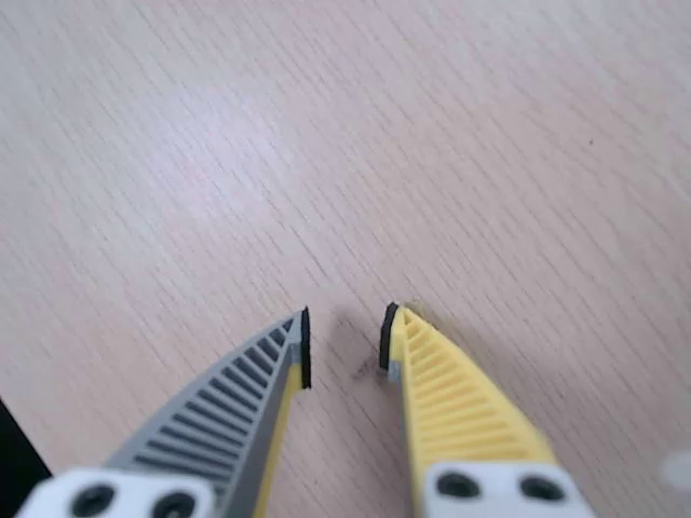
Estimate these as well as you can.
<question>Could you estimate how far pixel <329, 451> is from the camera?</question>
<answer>Roughly 13.4 centimeters</answer>
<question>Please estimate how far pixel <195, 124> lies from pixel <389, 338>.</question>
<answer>Roughly 7.7 centimeters</answer>
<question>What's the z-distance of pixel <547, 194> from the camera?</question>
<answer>Roughly 11.9 centimeters</answer>
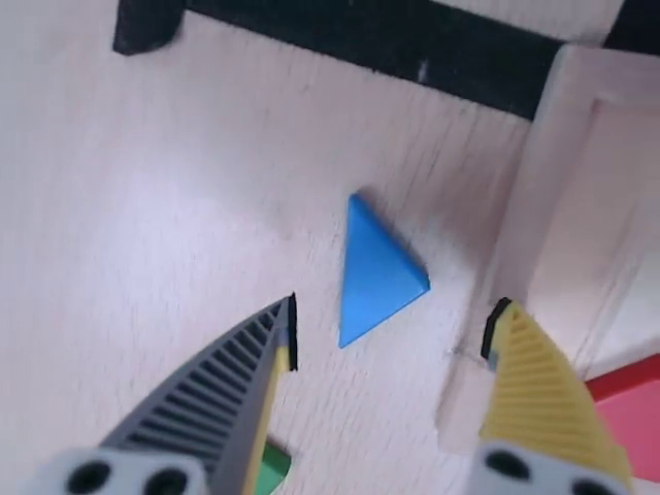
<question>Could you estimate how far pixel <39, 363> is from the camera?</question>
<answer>Roughly 18.0 centimeters</answer>
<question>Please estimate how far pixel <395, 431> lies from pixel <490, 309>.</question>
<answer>Roughly 5.4 centimeters</answer>
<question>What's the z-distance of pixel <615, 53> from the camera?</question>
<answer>Roughly 10.5 centimeters</answer>
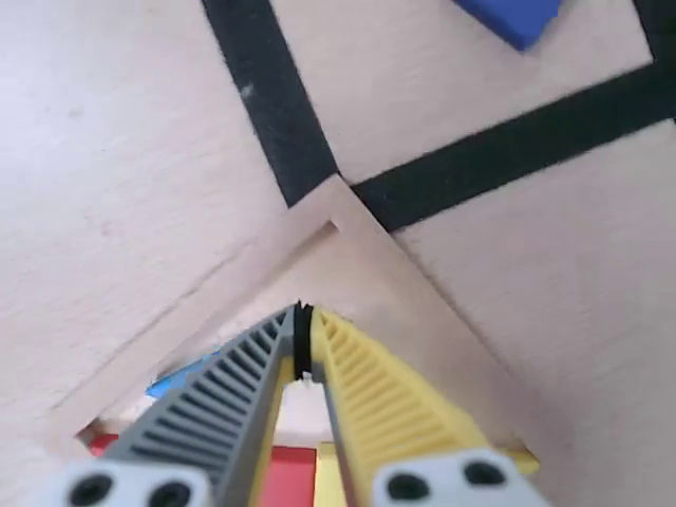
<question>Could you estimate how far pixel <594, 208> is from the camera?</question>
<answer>Roughly 15.0 centimeters</answer>
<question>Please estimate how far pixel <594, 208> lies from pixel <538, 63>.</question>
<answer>Roughly 4.8 centimeters</answer>
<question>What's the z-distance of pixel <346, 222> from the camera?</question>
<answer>Roughly 14.5 centimeters</answer>
